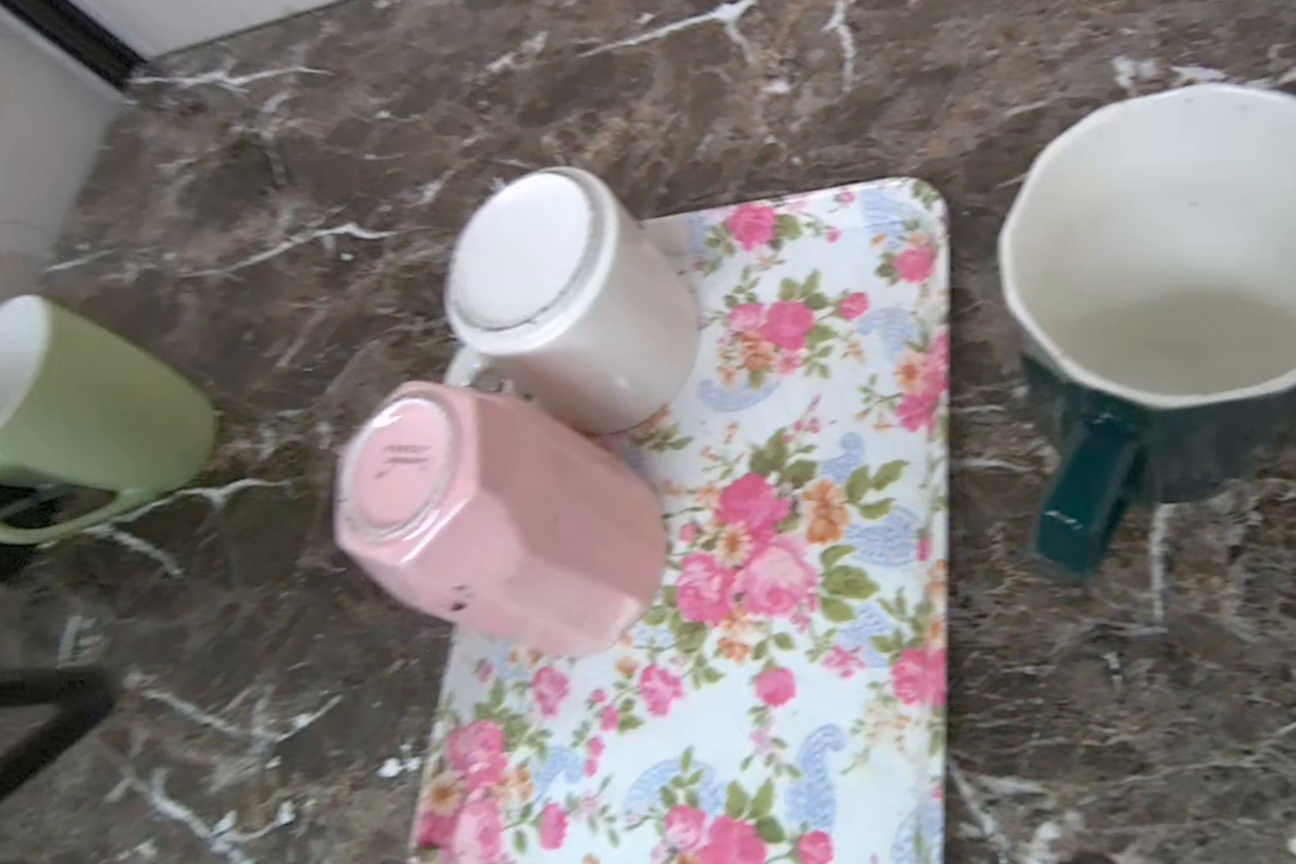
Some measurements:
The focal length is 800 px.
Seen from the camera, does reaching the pink mug located at (x=501, y=525) from its left put the hand between the light green ceramic mug located at (x=59, y=407) and the pink mug located at (x=501, y=525)?
yes
With zero at the image's left edge, would a horizontal ruler reading at the white mug located at (x=565, y=302) exceed one at the light green ceramic mug located at (x=59, y=407)?
yes
